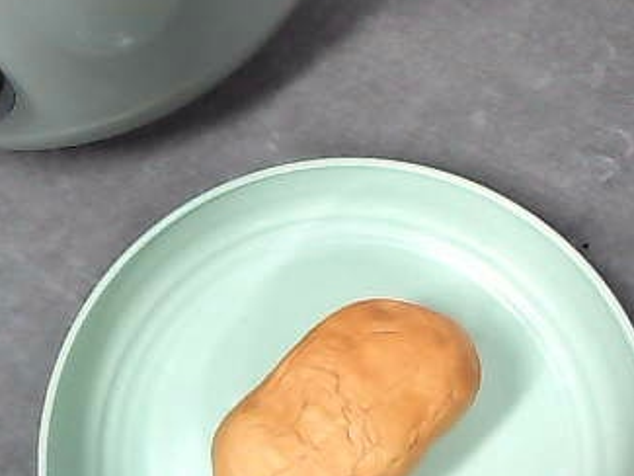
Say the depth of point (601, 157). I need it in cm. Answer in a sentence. Looking through the camera, point (601, 157) is about 34.1 cm away.
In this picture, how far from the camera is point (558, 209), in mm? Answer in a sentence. Point (558, 209) has a depth from the camera of 335 mm.
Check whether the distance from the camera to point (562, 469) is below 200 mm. no
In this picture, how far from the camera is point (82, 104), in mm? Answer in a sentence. Point (82, 104) lies at roughly 314 mm from the camera.
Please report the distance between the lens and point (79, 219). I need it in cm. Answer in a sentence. From the viewpoint of this photo, point (79, 219) is 35.5 cm away.
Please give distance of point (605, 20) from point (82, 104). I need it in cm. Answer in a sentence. The 3D distance between point (605, 20) and point (82, 104) comes to 20.2 cm.
